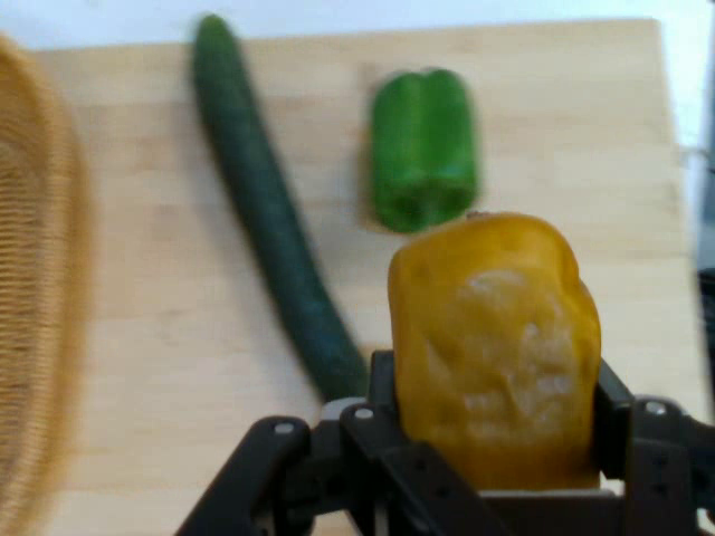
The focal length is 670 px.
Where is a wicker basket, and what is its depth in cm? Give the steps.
Location: (28, 334)
Edges: (46, 85), (46, 511)
Size in the image = 511 - 85 = 426 px
Real size: about 23.4 cm
Depth = focal length * real size / size in the image = 670 * 23.4 / 426 = 36.8 cm
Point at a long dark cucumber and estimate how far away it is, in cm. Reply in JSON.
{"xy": [269, 239], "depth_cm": 37.7}
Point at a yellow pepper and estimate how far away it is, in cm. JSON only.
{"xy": [495, 345], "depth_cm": 13.8}
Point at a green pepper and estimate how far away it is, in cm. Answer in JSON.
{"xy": [422, 147], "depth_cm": 35.3}
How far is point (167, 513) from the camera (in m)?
0.37
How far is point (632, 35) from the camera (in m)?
0.44
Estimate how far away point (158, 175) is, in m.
0.43
